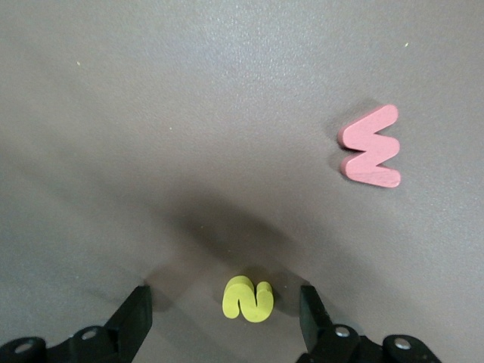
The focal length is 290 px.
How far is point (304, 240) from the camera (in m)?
0.141
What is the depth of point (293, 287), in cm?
14.7
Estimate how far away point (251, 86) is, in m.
0.126
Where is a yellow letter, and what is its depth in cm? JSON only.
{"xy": [239, 289], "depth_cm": 14.0}
